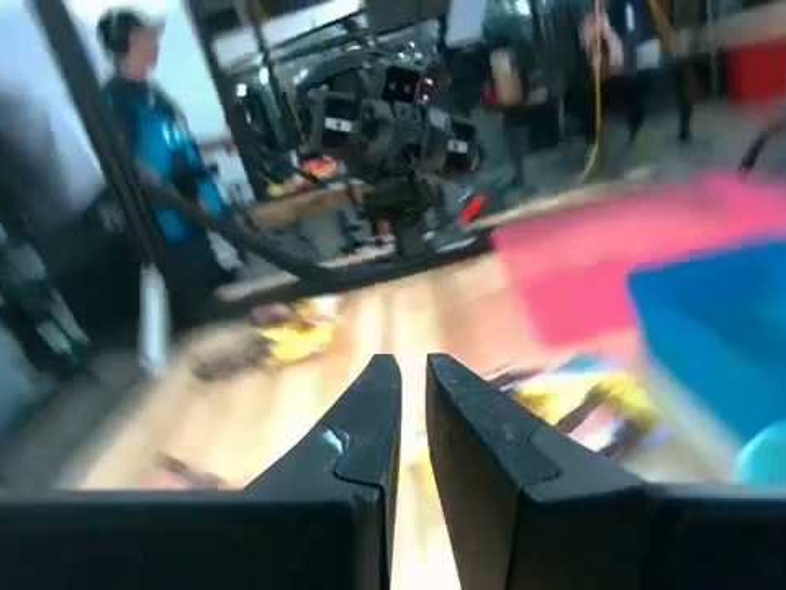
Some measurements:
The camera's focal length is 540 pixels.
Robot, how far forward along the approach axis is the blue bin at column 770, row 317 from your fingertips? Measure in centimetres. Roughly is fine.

28

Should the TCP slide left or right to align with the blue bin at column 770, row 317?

right

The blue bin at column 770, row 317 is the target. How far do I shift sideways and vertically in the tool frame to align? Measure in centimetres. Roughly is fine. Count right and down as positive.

(29, 10)

